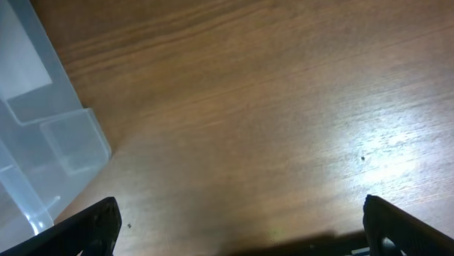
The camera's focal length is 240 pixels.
> Are my finger tips less than 0.2 m off from the container seen at [54, 149]? Answer yes or no.
no
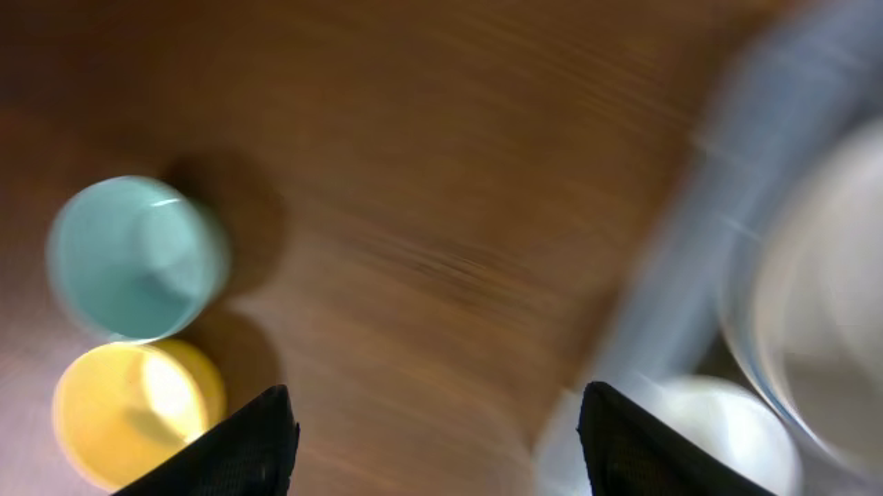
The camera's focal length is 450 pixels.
> Are my finger tips less than 0.3 m off from the pale green cup seen at [135, 250]? Answer yes or no.
no
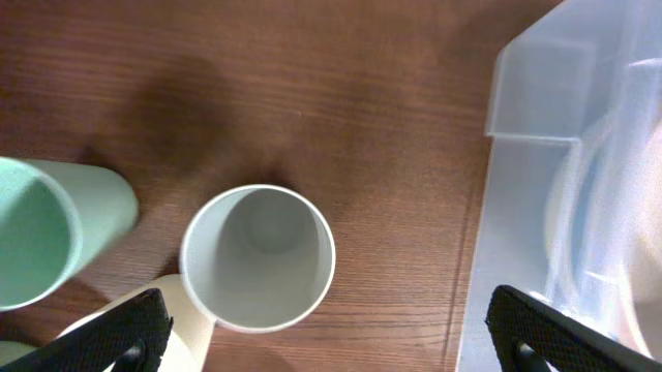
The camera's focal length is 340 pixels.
> Are my finger tips less than 0.075 m off from the pale green cup seen at [67, 202]? Answer yes or no.
no
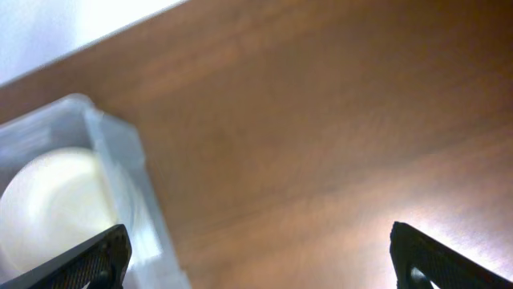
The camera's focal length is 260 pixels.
> Are my finger tips less than 0.3 m off from the container seen at [66, 124]? Answer yes or no.
no
